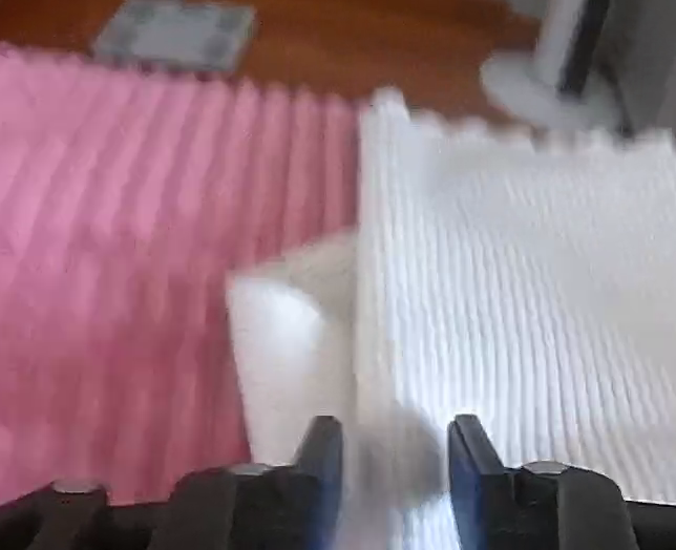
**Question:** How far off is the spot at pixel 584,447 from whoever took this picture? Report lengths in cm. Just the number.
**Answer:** 17.9

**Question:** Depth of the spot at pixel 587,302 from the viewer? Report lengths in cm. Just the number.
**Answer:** 22.1

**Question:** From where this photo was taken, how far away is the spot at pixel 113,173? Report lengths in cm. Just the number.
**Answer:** 26.1

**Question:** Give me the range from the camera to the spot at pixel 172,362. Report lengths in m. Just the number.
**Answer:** 0.214

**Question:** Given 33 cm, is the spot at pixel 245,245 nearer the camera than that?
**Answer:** Yes

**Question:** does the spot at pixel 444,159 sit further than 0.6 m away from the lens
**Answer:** No

